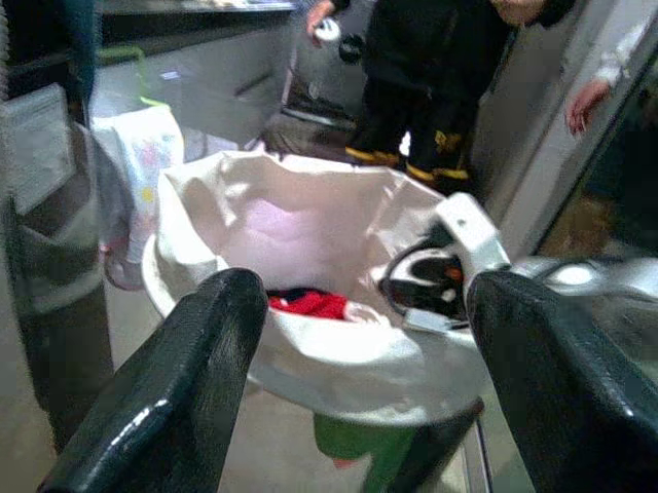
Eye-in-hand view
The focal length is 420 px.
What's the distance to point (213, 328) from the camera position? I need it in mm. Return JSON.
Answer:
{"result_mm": 71}
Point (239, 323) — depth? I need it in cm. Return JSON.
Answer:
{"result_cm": 8.4}
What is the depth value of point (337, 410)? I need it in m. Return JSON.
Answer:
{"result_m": 0.342}
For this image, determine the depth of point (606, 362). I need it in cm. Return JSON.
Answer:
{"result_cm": 6.2}
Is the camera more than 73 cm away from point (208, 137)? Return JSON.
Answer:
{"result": true}
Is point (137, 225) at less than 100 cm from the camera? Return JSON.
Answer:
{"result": true}
